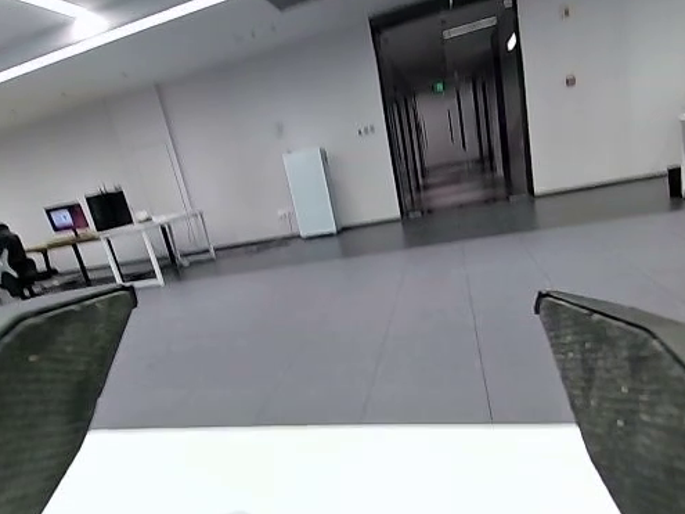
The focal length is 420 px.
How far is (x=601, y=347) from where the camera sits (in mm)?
75

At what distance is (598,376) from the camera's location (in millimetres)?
75

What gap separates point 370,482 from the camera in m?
0.349

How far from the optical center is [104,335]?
81 mm

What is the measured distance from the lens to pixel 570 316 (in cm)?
8.3

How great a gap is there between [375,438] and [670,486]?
373mm

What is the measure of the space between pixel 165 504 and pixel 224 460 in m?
0.063

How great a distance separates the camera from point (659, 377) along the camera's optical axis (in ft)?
0.202

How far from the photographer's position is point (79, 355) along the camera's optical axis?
2.91 inches

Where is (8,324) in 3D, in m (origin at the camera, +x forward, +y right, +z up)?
(0.061, -0.049, -0.010)

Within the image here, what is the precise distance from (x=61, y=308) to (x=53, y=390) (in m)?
0.013

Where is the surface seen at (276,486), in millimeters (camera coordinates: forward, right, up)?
(366, -59, -204)

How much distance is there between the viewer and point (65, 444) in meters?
0.070

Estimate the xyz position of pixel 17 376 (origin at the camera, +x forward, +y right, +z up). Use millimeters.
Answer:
(61, -48, -17)

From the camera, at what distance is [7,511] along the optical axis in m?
0.057

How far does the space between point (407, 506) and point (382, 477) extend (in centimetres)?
3.8
